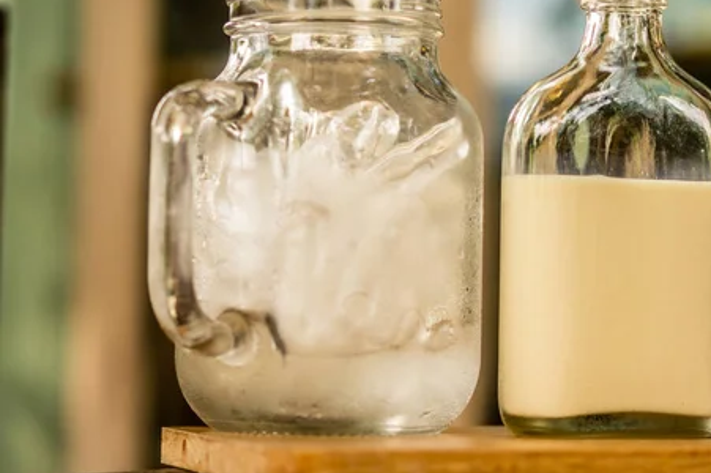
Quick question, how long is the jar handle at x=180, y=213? Roughly 73 millimetres at its longest.
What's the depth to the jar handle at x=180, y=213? 689 millimetres, roughly.
